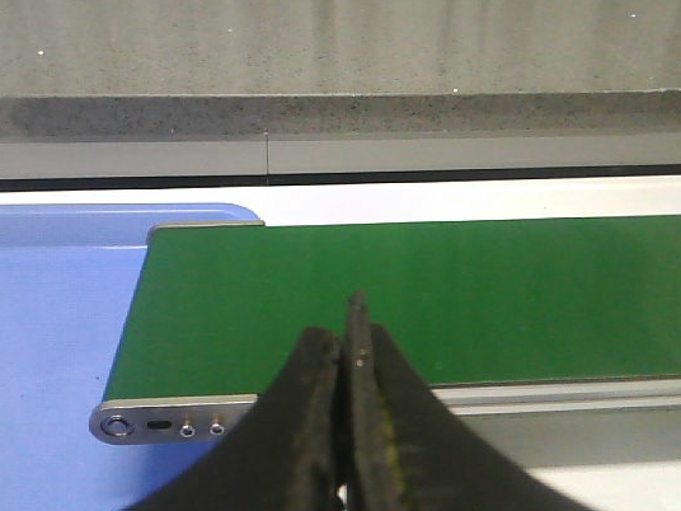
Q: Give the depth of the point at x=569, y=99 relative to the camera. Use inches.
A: I'd estimate 22.8in.
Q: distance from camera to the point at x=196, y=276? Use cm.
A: Approximately 39.1cm.
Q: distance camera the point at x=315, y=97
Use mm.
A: About 558mm from the camera.
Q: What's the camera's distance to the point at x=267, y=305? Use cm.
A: Roughly 37.0cm from the viewpoint.
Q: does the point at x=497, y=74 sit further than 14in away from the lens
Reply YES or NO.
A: YES
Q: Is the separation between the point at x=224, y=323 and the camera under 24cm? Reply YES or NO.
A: NO
